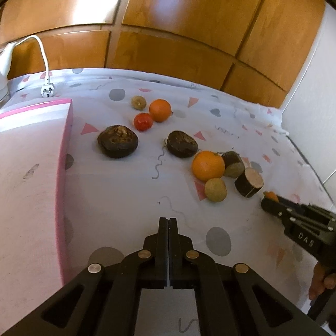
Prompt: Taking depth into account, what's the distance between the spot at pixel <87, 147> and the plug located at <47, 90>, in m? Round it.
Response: Straight line: 0.22 metres.

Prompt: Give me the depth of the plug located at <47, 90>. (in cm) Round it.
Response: It's about 23 centimetres away.

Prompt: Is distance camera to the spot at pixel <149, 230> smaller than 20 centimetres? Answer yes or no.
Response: yes

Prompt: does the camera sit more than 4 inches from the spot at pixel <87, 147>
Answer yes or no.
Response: yes

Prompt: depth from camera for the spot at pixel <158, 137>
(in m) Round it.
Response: It's about 0.23 metres away.

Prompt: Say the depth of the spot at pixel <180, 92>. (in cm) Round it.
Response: 38 centimetres.

